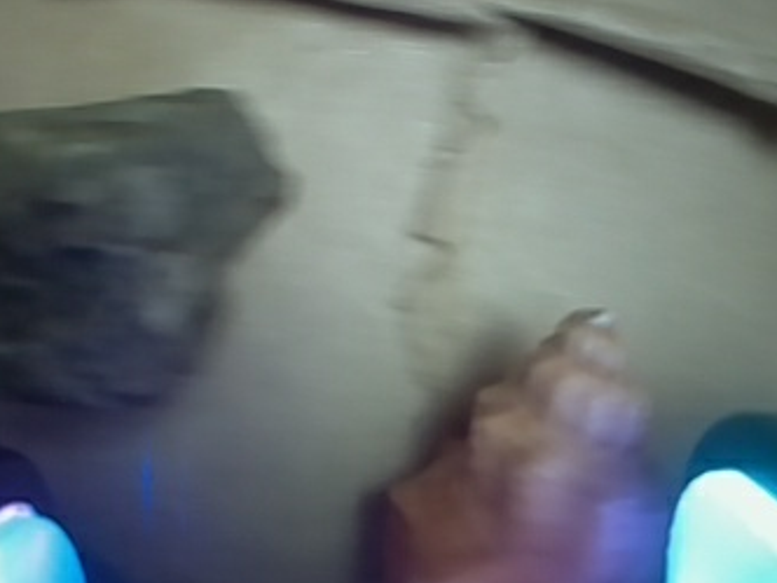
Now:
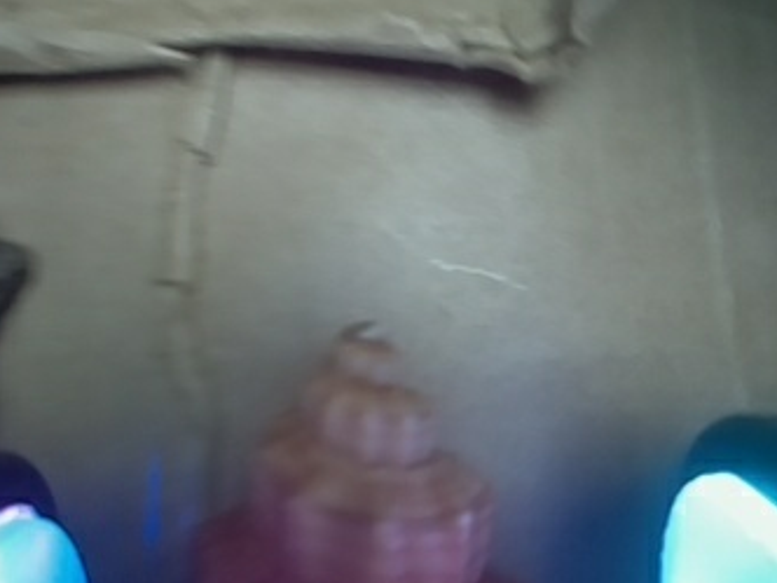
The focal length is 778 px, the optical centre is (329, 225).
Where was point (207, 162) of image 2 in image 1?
[484, 130]
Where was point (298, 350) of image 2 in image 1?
[536, 329]
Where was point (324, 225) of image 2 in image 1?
[582, 217]
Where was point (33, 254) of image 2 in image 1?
[294, 180]
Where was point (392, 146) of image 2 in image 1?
[658, 157]
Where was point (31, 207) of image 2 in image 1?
[297, 132]
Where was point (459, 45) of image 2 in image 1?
[766, 80]
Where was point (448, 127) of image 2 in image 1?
[712, 152]
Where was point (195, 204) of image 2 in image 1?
[463, 168]
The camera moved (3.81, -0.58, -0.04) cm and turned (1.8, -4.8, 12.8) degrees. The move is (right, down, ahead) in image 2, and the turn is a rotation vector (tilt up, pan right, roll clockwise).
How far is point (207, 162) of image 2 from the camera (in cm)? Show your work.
Match in image 1: (484, 130)
Lens distortion: small
With the camera's turn undone = (484, 130) rotated by (-1.8, 4.8, -12.8) degrees = (529, 113)
Disparity in x = 529 - 207 = 322 px
Pixels from centre = 529 - 329 = 200 px
Depth = (focal length * move right - pixels from centre * move ahead) / disparity = (778 * 3.81 - 200 * (-0.04)) / 322 = (2964.18 - (-8)) / 322 = 2972.18 / 322 = 9.2 cm
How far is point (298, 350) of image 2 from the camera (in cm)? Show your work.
Match in image 1: (536, 329)
Lens distortion: small
With the camera's turn undone = (536, 329) rotated by (-1.8, 4.8, -12.8) degrees = (629, 300)
Disparity in x = 629 - 298 = 331 px
Pixels from centre = 629 - 329 = 300 px
Depth = (focal length * move right - pixels from centre * move ahead) / disparity = (778 * 3.81 - 300 * (-0.04)) / 331 = (2964.18 - (-12)) / 331 = 2976.18 / 331 = 9.0 cm
